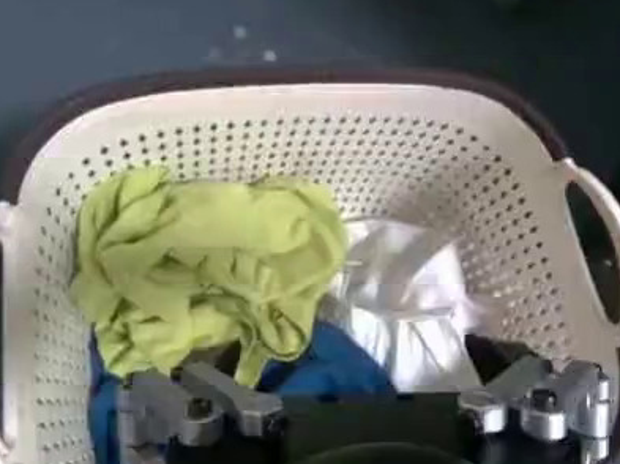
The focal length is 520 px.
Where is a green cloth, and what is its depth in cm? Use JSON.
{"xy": [210, 258], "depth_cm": 38.6}
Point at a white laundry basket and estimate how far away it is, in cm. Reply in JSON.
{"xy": [434, 153], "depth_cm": 45.3}
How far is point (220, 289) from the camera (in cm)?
41.2
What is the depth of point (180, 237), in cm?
37.1
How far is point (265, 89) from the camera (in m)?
0.352
